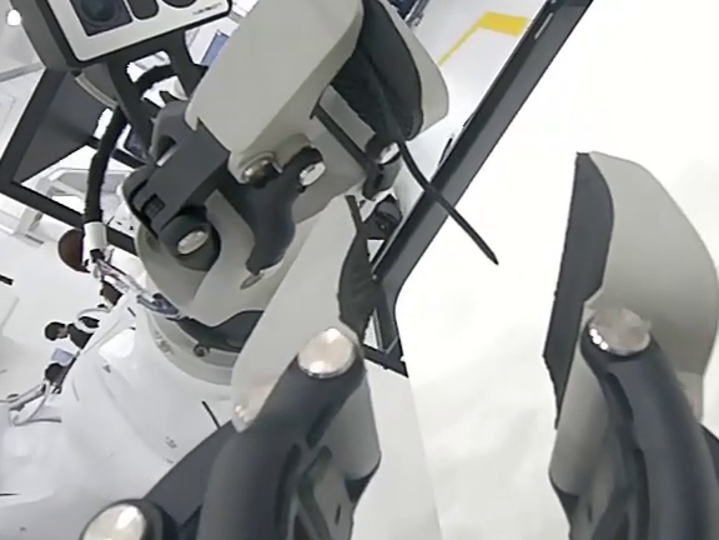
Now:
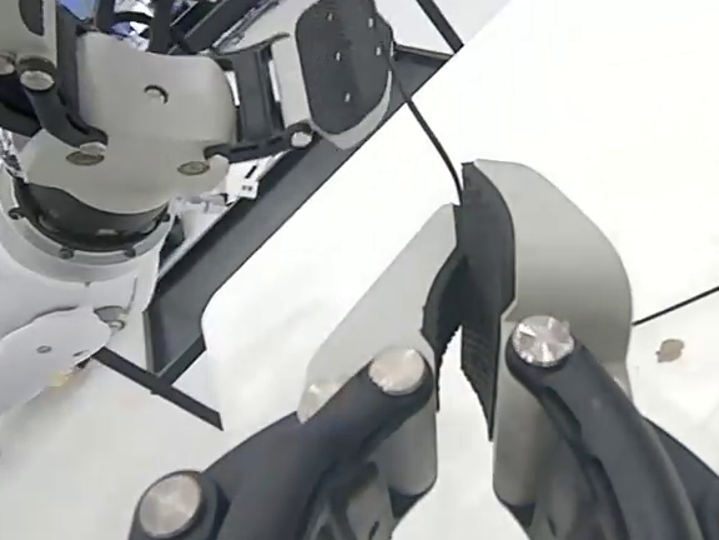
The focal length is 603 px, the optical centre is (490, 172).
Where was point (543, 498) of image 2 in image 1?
on the gripper
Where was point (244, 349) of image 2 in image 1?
[429, 336]
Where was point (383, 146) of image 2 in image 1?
[538, 110]
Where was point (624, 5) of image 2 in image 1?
out of view
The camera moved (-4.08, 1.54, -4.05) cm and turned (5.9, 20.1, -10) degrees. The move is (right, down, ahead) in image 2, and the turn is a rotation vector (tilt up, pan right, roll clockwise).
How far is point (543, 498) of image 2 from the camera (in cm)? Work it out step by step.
Same point in image 1: it moves with the camera, so can't triangulate
Depth ≈ 8.6 cm
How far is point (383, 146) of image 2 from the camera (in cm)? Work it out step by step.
Same point in image 1: (538, 110)
Lens distortion: small
Corrected for the turn = (538, 110) rotated by (-5.9, -20.1, 10) degrees = (328, 162)
Shift in x = 328 - 383 = -55 px
Pixels from centre = 328 - 490 = -162 px
Depth = (focal length * move right - pixels from centre * move ahead) / shift = (603 * (-4.08) - (-162) * (-4.05)) / (-55) = (-2460.24 - 656.1) / (-55) = -3116.34 / (-55) = 56.7 cm
